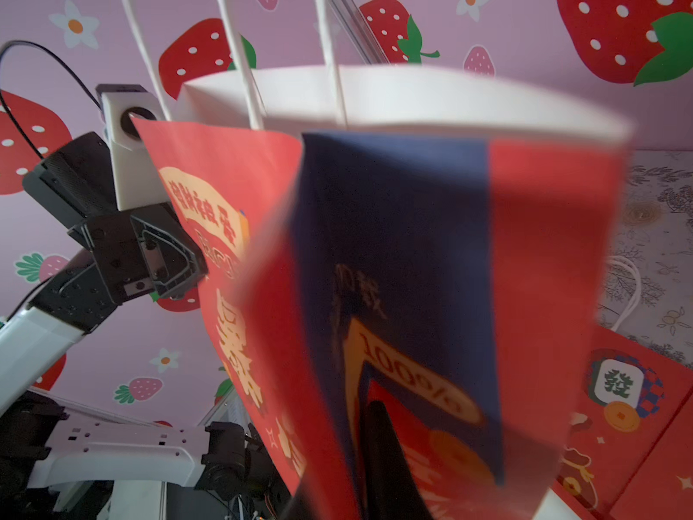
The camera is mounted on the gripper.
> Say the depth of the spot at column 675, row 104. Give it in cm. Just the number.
36.2
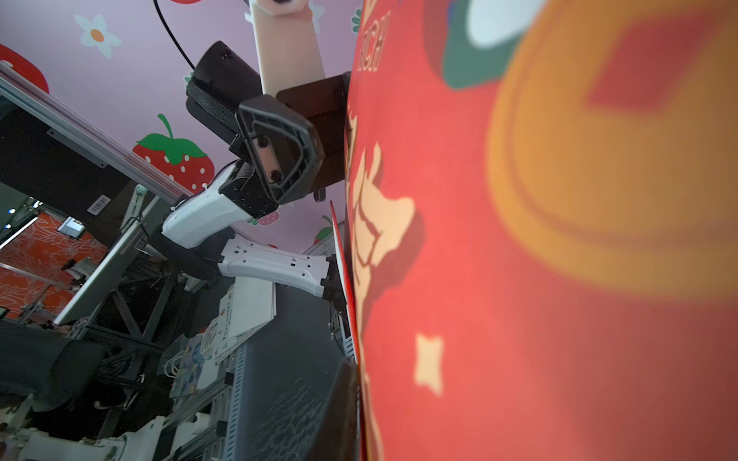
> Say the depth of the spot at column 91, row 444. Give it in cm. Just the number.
67.9
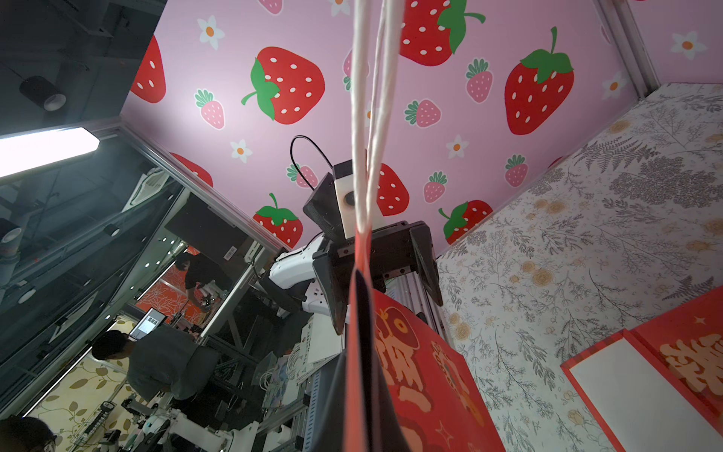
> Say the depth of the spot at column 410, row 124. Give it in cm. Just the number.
69.5
